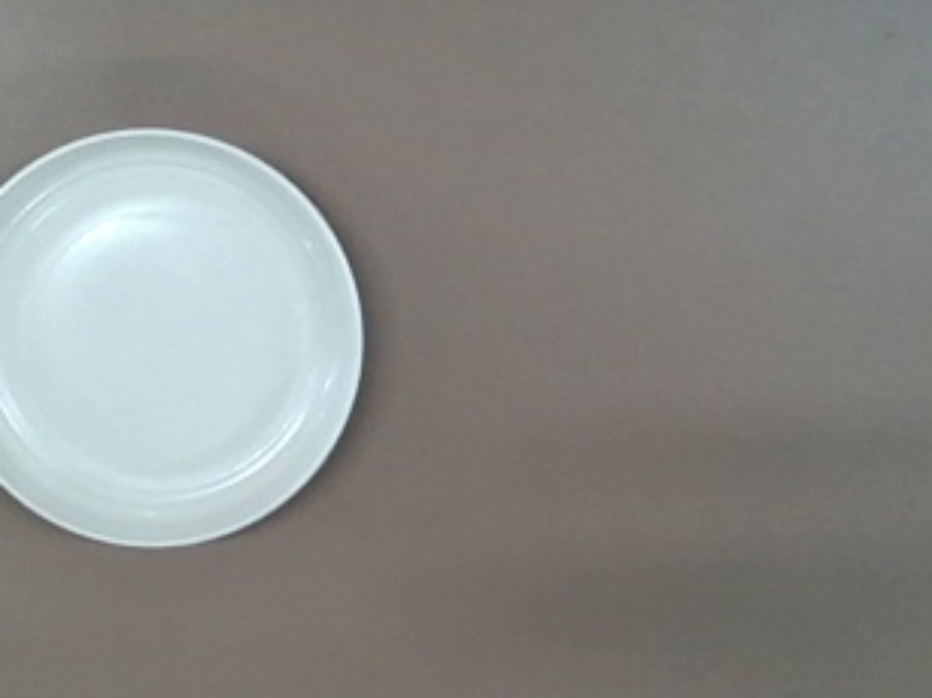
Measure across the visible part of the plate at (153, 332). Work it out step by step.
Physical size ≈ 20.0 cm
Opposite edges: (151, 132), (151, 544)
Size in pixels = 544 − 132 = 412 px
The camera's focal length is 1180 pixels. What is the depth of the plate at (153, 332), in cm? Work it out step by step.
Distance from the camera = focal length × physical size / size in pixels = 1180 × 20.0 / 412 = 57.3 cm
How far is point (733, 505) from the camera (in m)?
0.600
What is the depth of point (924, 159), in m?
0.580
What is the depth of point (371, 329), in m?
0.582
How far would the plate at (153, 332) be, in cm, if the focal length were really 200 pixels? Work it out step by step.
Distance from the camera = focal length × physical size / size in pixels = 200 × 20.0 / 412 = 9.7 cm
